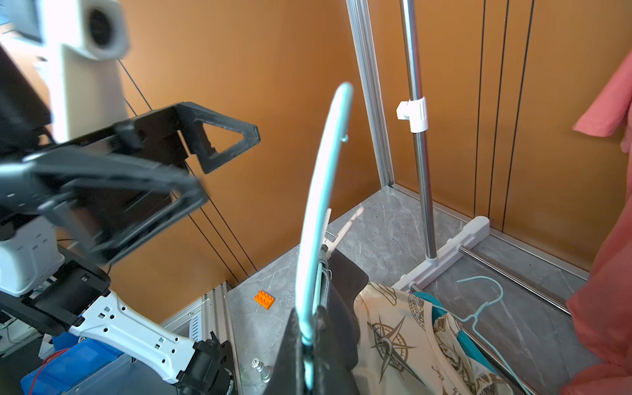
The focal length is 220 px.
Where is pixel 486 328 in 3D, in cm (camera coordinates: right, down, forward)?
(34.9, 24.9, 43.6)

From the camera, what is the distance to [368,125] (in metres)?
0.811

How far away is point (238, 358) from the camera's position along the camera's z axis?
1.833 feet

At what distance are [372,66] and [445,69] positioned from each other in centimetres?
24.5

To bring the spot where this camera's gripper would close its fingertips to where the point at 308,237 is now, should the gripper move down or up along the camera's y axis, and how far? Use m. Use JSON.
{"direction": "up", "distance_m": 0.036}

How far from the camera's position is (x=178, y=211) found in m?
0.125

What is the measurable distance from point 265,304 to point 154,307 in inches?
14.83

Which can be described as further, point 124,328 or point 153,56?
point 153,56

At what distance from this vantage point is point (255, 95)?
61.8cm

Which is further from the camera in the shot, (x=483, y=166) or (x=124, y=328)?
(x=483, y=166)

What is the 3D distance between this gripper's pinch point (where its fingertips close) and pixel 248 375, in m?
0.567

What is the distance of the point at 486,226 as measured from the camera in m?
0.568

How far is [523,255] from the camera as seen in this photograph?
1.698 ft

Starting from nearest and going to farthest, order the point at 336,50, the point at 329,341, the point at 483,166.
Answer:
the point at 329,341 → the point at 483,166 → the point at 336,50

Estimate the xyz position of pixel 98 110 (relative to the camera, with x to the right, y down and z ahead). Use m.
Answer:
(-0.151, -0.055, 0.159)

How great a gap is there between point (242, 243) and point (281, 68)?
530 mm

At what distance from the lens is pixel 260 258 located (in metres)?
0.816

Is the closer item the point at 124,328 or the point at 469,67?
the point at 124,328

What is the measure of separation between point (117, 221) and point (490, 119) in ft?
2.134

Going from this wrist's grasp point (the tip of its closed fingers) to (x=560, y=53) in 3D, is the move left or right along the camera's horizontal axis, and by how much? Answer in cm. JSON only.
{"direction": "right", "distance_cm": 40.2}

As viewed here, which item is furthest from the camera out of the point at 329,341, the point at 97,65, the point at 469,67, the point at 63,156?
the point at 469,67

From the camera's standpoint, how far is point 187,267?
0.712 meters

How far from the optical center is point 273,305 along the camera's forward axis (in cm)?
64.2

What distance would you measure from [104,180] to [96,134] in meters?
0.068

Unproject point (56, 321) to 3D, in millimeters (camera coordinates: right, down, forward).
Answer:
(-383, 182, 335)

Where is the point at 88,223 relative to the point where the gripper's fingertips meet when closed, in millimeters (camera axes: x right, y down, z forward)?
(-124, -35, 29)

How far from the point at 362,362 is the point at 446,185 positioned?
539 millimetres
